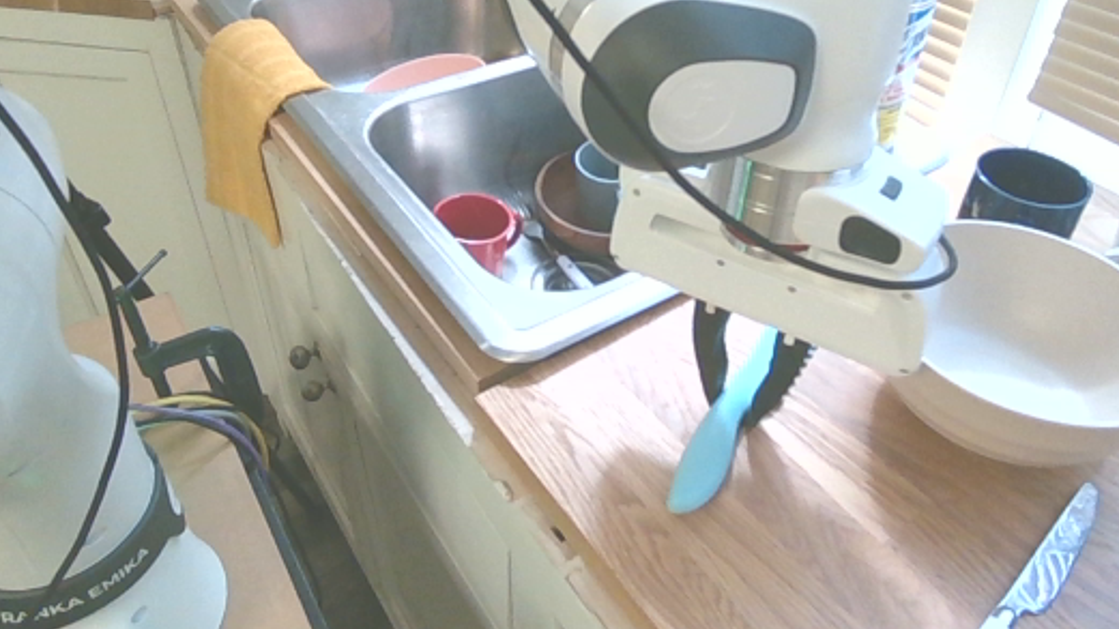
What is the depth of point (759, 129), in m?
0.389
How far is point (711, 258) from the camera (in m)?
0.517
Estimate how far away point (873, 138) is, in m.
0.438
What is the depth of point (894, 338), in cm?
46.7
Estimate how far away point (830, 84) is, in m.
0.404
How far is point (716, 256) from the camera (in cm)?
51.4
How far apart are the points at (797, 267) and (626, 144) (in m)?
0.160
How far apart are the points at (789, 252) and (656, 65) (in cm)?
16.5
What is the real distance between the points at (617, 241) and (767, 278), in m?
0.102
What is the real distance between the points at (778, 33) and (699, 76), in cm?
4.1
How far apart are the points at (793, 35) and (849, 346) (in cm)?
20.2
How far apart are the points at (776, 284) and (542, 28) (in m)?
0.204
